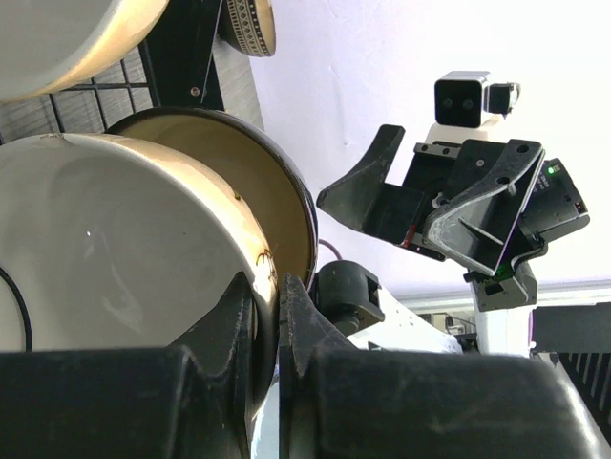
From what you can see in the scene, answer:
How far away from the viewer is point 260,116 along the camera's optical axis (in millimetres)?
681

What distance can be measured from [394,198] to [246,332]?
0.29m

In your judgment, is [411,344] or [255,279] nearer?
[255,279]

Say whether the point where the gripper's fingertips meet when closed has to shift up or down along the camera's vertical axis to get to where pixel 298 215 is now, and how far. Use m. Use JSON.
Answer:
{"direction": "up", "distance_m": 0.025}

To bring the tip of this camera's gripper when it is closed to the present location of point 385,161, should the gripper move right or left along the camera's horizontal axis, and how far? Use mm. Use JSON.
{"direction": "right", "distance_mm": 83}

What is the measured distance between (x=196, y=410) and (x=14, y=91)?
105 millimetres

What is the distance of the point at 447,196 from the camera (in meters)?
0.34

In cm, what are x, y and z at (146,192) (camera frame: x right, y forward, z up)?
(-5.7, 14.4, 1.3)

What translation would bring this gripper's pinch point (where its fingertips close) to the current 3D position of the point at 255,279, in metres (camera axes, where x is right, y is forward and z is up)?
(0.002, -0.038, 0.005)

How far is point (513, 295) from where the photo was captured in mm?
429

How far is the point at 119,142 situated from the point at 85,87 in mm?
148

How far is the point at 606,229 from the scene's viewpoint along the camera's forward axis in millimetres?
781

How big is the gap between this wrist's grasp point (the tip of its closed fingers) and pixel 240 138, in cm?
6.3

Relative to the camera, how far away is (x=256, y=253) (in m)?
0.12

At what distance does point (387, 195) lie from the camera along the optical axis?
1.195ft

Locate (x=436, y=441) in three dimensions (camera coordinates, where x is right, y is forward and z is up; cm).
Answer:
(0.9, 3.1, -1.5)

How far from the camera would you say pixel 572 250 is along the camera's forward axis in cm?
80.7

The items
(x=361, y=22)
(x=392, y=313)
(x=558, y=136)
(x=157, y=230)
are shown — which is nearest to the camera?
(x=157, y=230)

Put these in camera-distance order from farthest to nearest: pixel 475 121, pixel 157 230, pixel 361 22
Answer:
pixel 361 22 → pixel 475 121 → pixel 157 230

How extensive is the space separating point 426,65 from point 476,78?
351mm

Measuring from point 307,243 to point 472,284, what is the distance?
0.34 m

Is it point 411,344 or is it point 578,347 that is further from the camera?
point 578,347

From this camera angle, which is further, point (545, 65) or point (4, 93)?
point (545, 65)

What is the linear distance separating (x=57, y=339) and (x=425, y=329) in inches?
19.79

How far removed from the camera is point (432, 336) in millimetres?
584

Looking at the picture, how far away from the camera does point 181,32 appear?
9.69 inches

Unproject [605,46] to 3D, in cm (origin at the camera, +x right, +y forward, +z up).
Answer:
(43.6, 63.7, 26.7)
